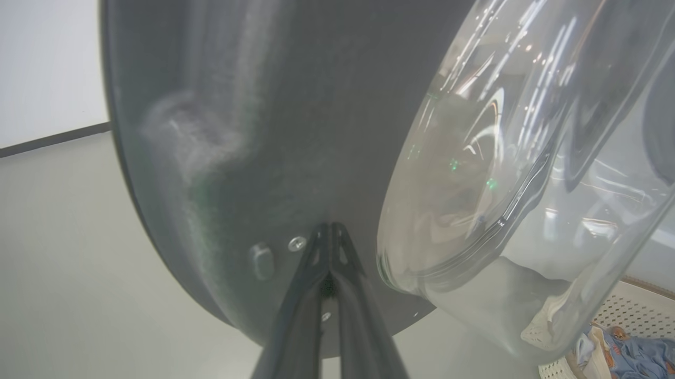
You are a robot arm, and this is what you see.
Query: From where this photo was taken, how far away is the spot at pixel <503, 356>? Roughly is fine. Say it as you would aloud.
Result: Forty-nine centimetres.
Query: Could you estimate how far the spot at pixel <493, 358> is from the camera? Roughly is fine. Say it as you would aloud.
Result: Forty-nine centimetres.
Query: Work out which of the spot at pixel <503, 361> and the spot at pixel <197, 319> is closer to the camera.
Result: The spot at pixel <503, 361>.
